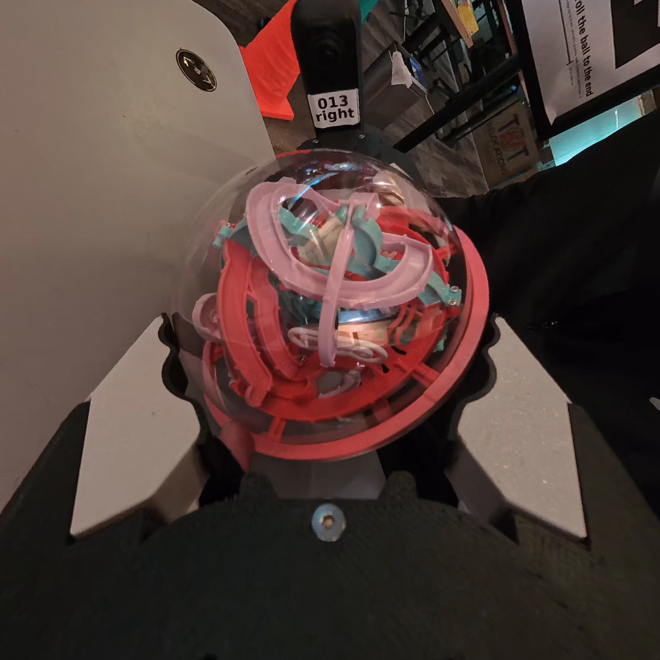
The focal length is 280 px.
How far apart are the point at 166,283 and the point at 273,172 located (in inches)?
4.99

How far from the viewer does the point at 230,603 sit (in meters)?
0.041

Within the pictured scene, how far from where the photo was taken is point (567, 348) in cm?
26.9

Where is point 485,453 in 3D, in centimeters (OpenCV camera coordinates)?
(3.6, 2.9, 6.4)

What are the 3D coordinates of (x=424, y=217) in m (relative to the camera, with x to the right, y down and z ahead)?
(0.041, -0.049, 0.121)

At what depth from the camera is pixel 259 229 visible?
4.15 inches

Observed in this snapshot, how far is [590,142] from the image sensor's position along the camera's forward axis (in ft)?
13.818

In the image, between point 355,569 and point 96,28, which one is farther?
point 96,28

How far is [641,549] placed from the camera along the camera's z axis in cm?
4.9

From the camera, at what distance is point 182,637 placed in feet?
0.124

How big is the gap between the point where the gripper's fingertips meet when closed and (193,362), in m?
0.073

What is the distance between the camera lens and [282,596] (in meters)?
0.041

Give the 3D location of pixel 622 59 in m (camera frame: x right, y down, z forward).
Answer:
(0.380, -0.352, 0.360)

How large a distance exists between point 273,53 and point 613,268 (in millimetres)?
1470

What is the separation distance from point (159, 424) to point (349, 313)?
0.224 feet

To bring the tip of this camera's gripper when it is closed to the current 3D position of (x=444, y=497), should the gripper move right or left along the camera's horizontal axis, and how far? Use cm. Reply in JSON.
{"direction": "right", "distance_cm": 15.4}

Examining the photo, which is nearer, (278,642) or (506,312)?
(278,642)

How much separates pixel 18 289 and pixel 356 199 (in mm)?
183

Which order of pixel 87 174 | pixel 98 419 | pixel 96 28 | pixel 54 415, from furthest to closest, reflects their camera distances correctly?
pixel 96 28 > pixel 87 174 > pixel 54 415 > pixel 98 419

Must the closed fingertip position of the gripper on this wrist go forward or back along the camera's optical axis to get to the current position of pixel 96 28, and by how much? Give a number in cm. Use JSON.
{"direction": "forward", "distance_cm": 4.8}

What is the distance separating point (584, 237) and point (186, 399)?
0.361 meters

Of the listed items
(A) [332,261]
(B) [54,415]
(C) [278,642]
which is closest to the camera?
(C) [278,642]

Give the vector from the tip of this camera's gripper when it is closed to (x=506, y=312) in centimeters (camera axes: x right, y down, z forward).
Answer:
(19.8, -0.4, 16.0)

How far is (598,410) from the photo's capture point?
24.0 centimetres

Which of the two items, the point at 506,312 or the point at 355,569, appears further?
the point at 506,312

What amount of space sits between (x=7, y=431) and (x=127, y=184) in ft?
0.538

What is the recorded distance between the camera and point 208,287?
0.375ft
